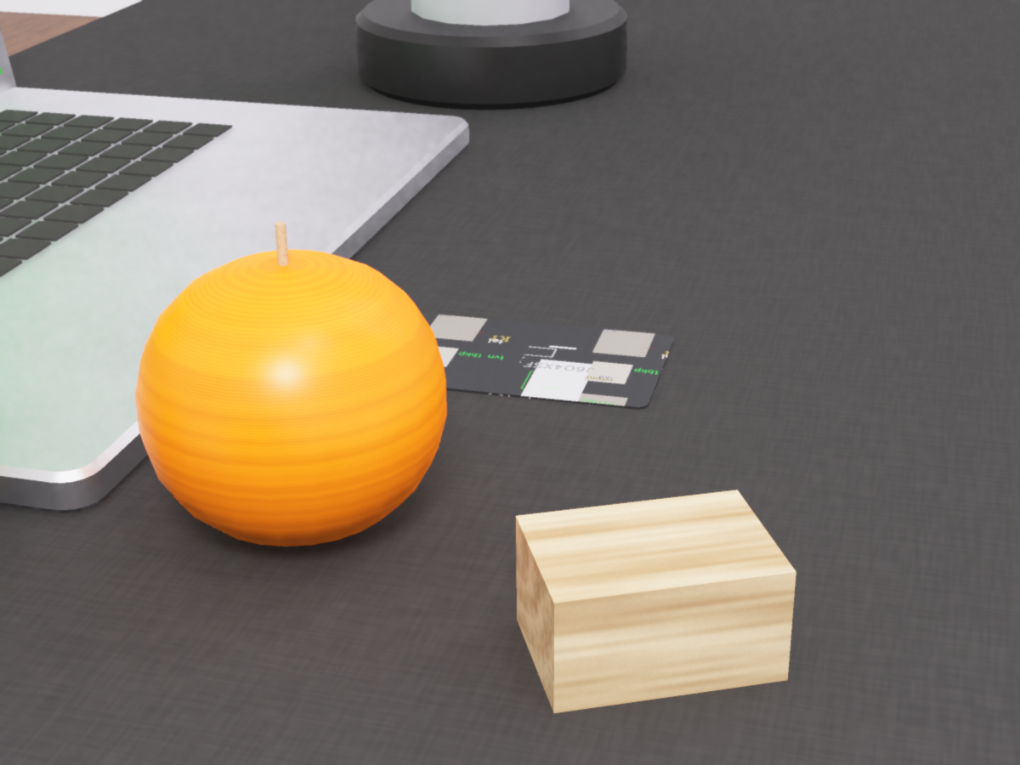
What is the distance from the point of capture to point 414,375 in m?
0.365

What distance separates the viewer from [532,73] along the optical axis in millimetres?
742

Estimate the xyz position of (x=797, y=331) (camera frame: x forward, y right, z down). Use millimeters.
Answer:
(507, 93, -17)

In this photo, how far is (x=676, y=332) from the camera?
506 mm

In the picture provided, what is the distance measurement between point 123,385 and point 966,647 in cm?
23.9

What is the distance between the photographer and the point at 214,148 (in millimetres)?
656

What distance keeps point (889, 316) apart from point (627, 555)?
0.716 feet

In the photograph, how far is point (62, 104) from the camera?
2.370ft

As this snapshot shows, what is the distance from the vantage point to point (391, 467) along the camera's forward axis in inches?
14.30

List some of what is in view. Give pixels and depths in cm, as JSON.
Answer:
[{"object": "card", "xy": [550, 360], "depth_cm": 48.6}]

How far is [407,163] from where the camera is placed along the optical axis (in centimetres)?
63.4

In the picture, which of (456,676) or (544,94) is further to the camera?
(544,94)

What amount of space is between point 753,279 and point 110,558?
258 mm

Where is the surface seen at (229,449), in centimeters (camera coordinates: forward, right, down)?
(35.1, -6.2, 1.5)

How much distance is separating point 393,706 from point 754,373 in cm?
19.1

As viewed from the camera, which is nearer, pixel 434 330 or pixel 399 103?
pixel 434 330

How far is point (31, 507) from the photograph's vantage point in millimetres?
406
